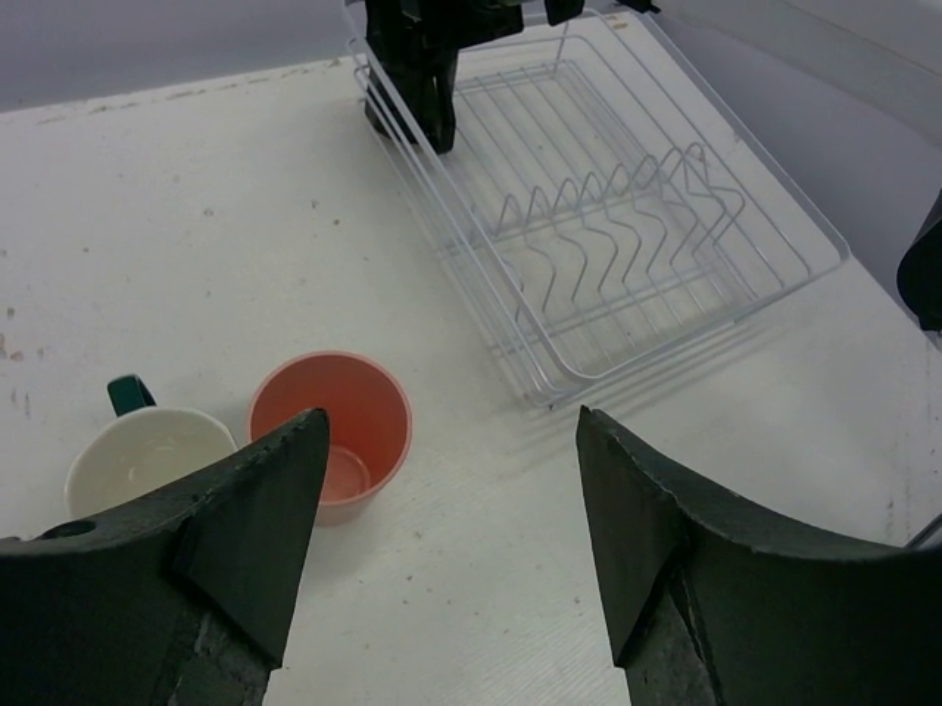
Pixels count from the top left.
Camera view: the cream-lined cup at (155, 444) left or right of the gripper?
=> left
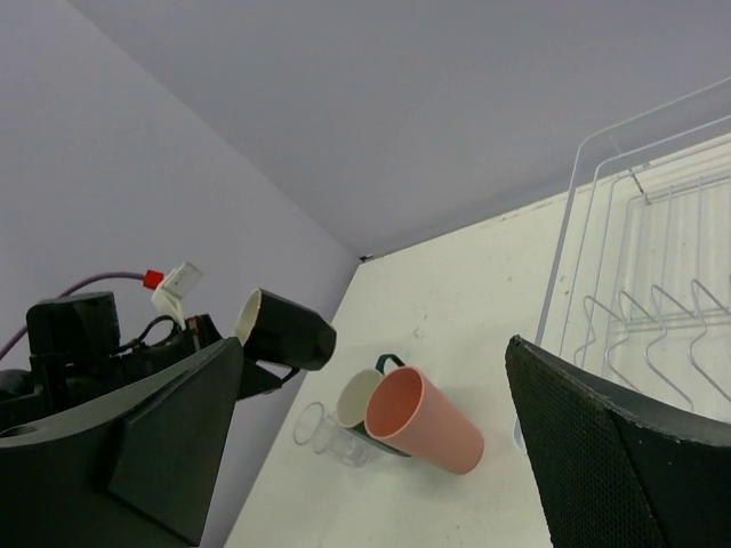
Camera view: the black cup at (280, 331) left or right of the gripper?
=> left
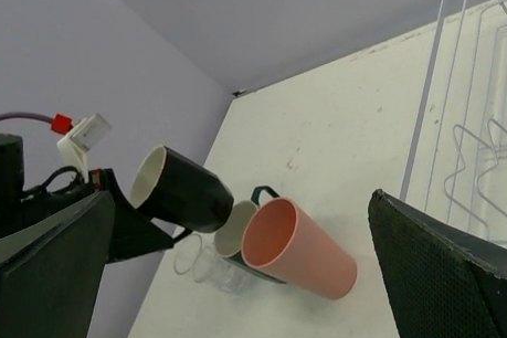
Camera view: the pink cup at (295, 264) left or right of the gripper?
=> right
